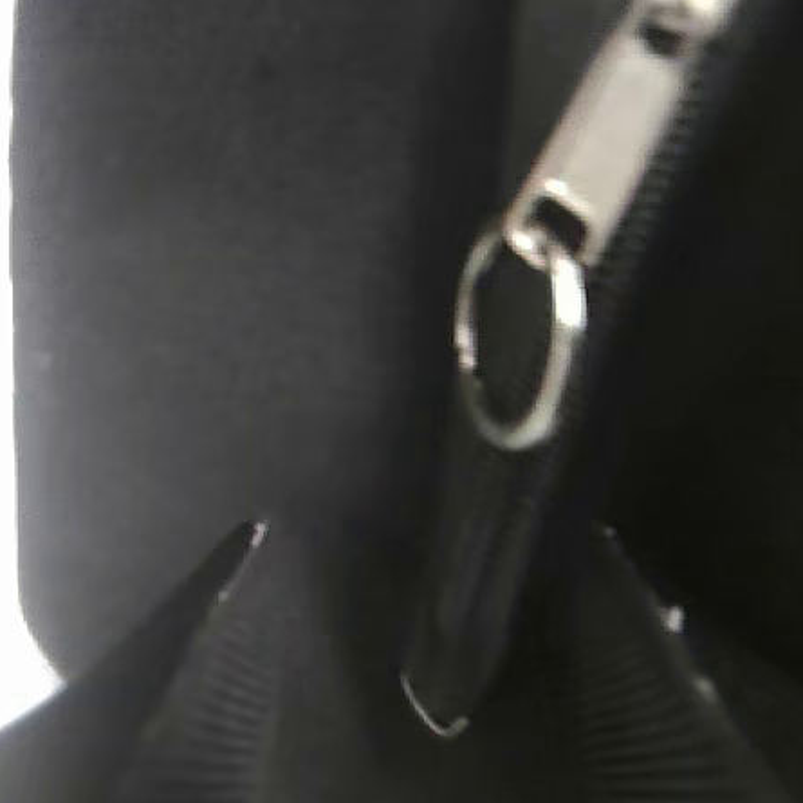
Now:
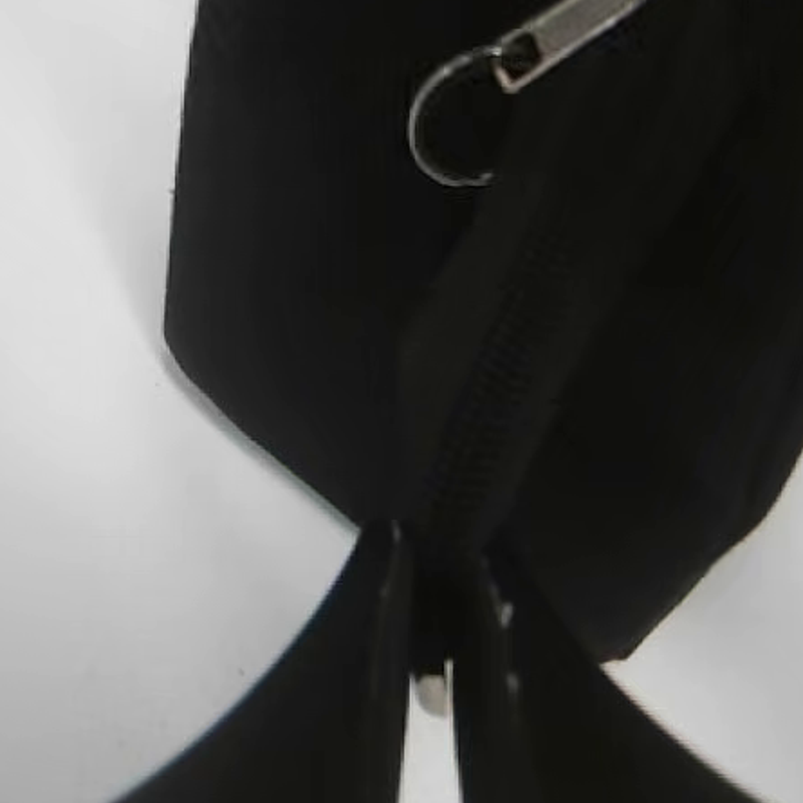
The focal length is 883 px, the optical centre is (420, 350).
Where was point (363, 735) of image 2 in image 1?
on the gripper
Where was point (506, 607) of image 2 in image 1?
on the gripper
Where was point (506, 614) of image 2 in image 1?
on the gripper
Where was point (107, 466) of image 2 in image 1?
out of view
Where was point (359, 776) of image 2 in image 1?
on the gripper
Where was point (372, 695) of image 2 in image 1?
on the gripper
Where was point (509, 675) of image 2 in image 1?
on the gripper
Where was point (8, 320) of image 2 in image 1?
out of view
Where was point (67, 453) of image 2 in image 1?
out of view
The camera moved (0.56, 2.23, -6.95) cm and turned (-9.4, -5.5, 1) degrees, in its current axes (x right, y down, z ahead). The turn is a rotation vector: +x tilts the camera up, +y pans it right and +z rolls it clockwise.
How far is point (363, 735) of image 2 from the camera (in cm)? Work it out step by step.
Match in image 1: it moves with the camera, so can't triangulate
Depth by eye ≈ 7.1 cm
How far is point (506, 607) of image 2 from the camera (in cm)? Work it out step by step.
Match in image 1: it moves with the camera, so can't triangulate
Depth by eye ≈ 9.2 cm
